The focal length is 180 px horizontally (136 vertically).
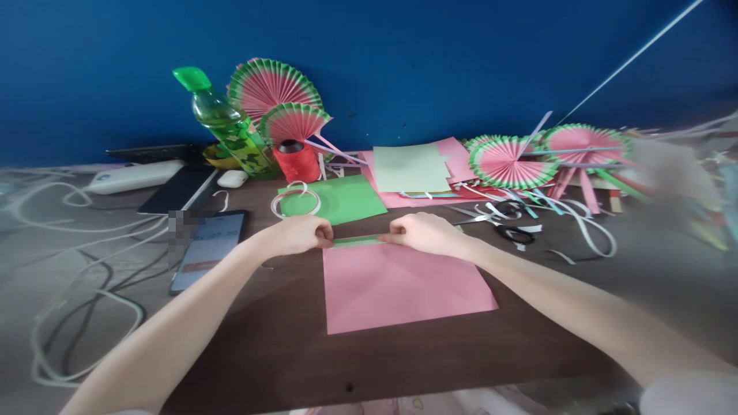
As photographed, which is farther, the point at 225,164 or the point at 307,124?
the point at 225,164

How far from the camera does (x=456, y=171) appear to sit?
1.190 feet

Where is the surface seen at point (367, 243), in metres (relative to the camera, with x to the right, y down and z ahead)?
(0.008, 0.069, 0.282)

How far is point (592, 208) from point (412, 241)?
13.59 inches

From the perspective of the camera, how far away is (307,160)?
0.324 meters

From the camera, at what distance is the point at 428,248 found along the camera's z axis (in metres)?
0.225

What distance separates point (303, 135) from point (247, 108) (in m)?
0.097

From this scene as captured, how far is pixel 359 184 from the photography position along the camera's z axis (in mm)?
361

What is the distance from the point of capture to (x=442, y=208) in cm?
32.2

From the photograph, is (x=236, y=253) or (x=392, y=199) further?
(x=392, y=199)

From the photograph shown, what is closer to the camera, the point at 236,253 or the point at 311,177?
the point at 236,253

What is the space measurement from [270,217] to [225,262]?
6.09 inches

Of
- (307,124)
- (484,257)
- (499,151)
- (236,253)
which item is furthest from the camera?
(499,151)

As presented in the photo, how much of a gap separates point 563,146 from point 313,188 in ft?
1.611

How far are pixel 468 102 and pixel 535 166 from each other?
23.3 cm

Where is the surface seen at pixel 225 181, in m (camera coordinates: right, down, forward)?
(-0.258, -0.071, 0.348)

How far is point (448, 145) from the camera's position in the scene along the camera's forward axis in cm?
40.2

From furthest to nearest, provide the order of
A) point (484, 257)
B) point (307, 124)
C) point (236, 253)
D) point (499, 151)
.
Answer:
point (499, 151) > point (307, 124) > point (484, 257) > point (236, 253)

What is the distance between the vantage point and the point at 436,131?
411mm

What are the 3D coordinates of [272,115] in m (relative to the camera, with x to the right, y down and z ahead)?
(-0.148, -0.206, 0.302)

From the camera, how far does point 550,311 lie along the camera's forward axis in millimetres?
198

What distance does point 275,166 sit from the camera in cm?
36.3

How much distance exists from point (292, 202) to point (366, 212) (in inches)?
5.44
